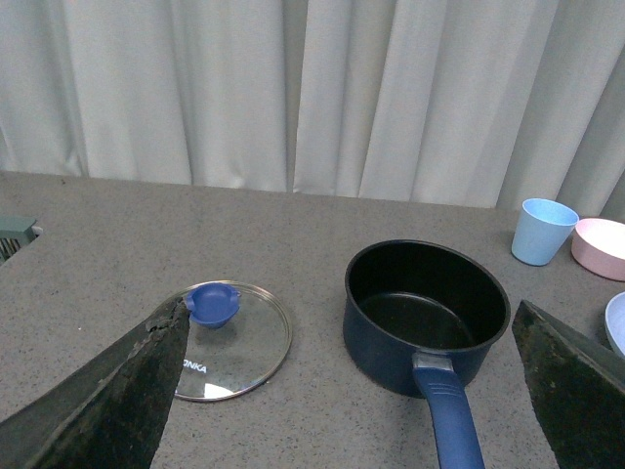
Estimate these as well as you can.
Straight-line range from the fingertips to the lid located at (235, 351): 34.6cm.
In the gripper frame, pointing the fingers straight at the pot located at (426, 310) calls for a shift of 13.1cm to the right and 24.7cm down.
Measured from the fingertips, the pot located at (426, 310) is 40.6cm away.
